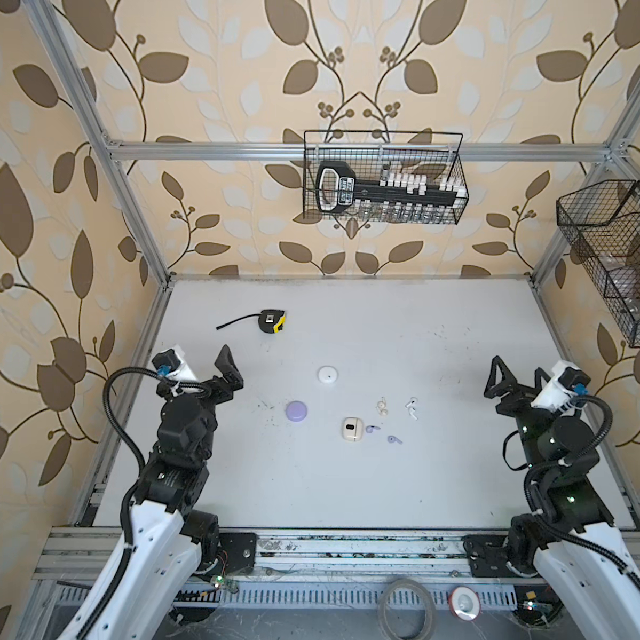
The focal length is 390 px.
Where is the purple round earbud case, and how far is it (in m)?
(295, 411), 0.940 m
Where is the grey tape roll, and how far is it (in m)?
(388, 590), 0.727 m
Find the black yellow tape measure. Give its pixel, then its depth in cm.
(269, 321), 107.7 cm
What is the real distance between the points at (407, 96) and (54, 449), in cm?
103.7
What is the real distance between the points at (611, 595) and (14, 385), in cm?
95.7
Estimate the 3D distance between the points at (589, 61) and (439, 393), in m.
0.775
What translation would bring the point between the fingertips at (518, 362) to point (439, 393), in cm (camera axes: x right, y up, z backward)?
-8.4, -10.2, -22.9
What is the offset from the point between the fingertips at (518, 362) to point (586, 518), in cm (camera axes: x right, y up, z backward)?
0.3, -19.7, 19.3
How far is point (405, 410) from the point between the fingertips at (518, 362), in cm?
29.5
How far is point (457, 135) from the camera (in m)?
0.888
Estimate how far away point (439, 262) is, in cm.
121.8
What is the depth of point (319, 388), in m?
0.991
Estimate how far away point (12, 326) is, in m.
0.682
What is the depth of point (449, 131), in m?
0.921
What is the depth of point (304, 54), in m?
0.795
